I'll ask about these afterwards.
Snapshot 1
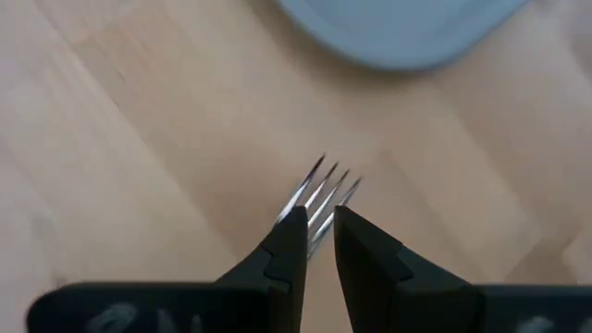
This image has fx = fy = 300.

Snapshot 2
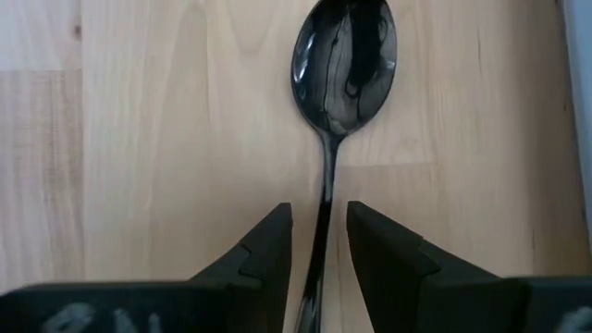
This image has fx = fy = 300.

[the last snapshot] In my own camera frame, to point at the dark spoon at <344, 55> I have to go up.
